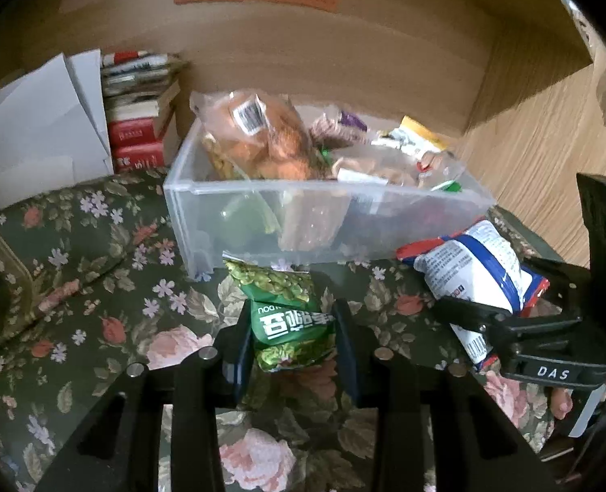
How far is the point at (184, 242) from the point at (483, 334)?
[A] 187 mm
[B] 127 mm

[A] 187 mm

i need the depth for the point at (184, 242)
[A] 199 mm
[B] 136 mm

[B] 136 mm

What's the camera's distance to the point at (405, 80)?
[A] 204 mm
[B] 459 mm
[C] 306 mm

[C] 306 mm

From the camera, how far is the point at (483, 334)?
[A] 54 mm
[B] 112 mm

[B] 112 mm

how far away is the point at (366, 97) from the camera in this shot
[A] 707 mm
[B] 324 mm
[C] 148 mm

[B] 324 mm

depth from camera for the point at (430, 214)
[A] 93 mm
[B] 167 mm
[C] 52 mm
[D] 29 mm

[B] 167 mm

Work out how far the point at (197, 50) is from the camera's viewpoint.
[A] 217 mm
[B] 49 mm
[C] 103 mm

[A] 217 mm

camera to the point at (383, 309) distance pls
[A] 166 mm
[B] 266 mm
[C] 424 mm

[A] 166 mm

